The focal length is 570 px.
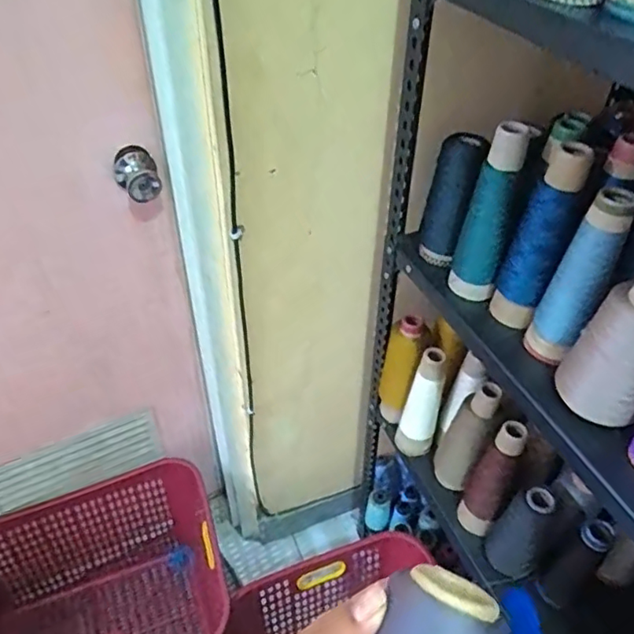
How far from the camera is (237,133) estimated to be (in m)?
0.766

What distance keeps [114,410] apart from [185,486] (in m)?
0.233

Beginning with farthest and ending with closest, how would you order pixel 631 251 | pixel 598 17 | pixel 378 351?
pixel 378 351 → pixel 631 251 → pixel 598 17

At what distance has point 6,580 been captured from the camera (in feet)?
3.910

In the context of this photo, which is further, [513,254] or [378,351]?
[378,351]

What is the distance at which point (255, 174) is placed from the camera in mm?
789

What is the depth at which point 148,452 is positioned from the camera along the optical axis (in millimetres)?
1209

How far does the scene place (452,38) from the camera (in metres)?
0.708

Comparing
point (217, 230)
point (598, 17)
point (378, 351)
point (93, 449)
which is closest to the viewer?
point (598, 17)

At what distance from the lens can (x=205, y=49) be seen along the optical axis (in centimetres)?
66.3

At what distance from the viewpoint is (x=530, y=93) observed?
86.2 cm

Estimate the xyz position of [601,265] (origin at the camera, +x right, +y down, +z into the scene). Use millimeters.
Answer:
(299, -54, 602)

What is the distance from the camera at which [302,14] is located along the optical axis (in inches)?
26.09

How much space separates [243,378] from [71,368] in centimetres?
36.4

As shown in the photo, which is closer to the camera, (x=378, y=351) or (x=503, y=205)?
(x=503, y=205)

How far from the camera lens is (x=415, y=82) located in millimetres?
699

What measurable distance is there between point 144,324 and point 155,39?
0.563 meters

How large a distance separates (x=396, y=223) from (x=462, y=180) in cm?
12.4

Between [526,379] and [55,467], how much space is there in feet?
2.946

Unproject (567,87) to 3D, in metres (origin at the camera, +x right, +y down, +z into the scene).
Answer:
(0.384, -0.352, 0.878)

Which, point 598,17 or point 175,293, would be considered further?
point 175,293

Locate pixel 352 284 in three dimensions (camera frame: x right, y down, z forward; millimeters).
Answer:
(60, -56, 979)

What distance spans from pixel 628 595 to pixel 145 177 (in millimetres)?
929
